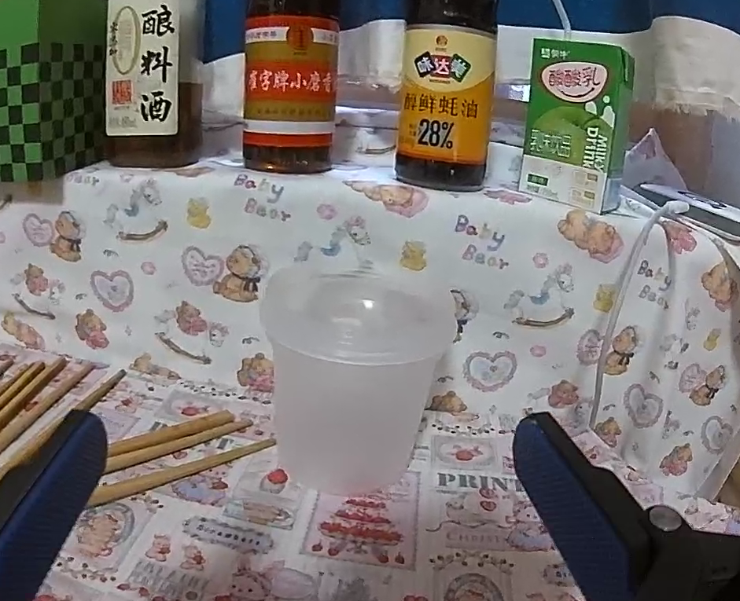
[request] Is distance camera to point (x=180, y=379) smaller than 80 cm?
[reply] Yes
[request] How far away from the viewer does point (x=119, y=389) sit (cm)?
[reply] 29.5 cm
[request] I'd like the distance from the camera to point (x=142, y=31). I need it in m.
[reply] 0.254 m
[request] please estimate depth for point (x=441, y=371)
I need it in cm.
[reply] 31.3 cm
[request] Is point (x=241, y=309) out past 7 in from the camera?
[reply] Yes
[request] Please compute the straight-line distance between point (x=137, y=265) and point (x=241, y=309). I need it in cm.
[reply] 7.7 cm
